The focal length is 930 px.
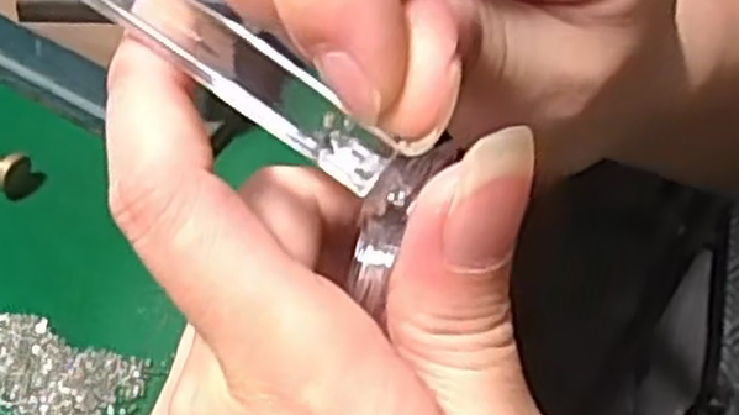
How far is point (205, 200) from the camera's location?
14.2cm

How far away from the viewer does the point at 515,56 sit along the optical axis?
17.3 cm

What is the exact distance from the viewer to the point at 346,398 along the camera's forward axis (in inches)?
5.47

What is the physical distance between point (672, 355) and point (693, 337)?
36 mm

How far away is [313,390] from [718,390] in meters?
0.76

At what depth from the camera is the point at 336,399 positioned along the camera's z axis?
13.9 cm

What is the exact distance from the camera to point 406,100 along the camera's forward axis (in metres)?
0.15

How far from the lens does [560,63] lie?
0.18 m

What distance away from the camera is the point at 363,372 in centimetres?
14.1

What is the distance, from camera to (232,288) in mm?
139

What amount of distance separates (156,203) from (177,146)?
10 mm

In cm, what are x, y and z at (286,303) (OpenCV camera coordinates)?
(-1.3, 1.4, 14.1)

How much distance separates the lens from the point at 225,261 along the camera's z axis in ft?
0.46

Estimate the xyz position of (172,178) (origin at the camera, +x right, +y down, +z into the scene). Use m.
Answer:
(-0.030, -0.005, 0.141)

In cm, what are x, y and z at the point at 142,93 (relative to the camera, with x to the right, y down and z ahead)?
(-3.7, -1.9, 14.8)
